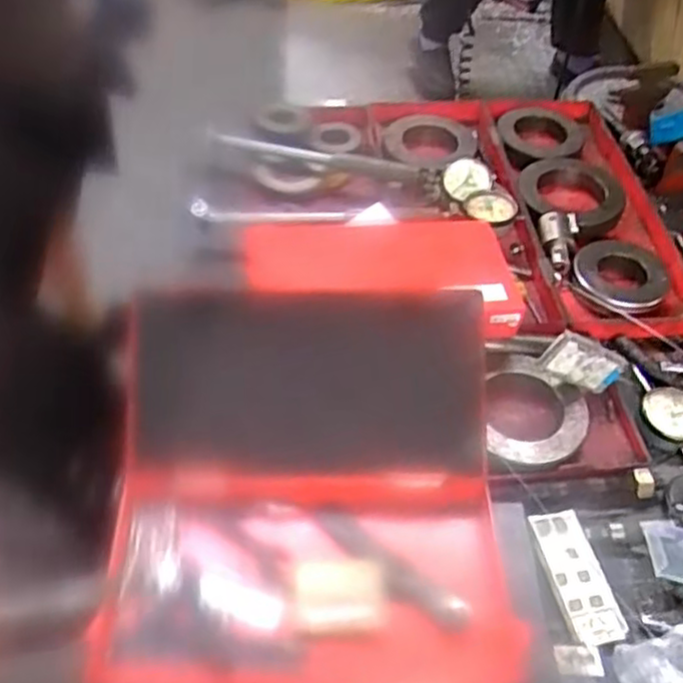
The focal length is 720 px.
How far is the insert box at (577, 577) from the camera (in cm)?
53.6
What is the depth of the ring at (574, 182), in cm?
81.8
